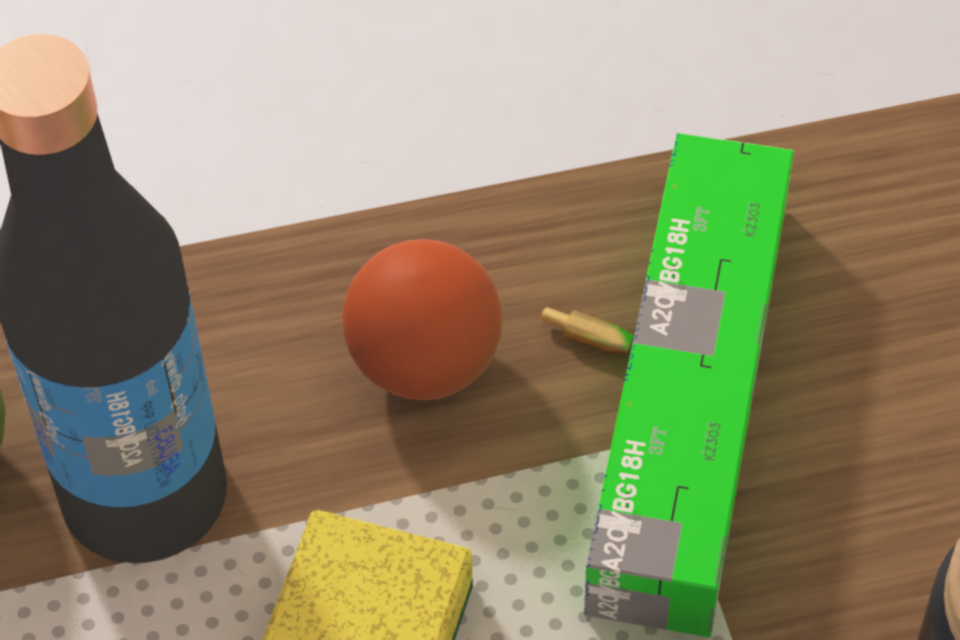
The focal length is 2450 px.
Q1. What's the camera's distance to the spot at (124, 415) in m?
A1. 0.781 m

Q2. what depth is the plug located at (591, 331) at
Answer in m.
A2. 0.900 m

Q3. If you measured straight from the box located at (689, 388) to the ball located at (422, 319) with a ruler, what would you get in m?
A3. 0.096 m

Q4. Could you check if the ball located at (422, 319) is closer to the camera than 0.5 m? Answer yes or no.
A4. no

